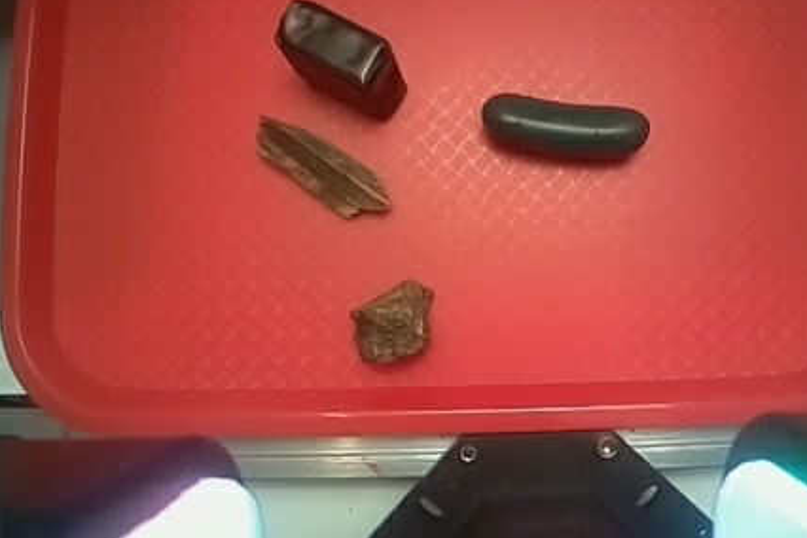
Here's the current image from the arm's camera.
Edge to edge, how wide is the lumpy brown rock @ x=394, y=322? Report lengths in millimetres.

I'd estimate 37mm.

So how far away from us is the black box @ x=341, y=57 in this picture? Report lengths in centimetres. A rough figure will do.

Maybe 26cm.

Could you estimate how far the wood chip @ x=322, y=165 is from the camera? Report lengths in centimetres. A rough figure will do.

I'd estimate 29cm.

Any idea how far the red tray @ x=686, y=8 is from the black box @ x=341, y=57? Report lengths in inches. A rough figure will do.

Approximately 7in.

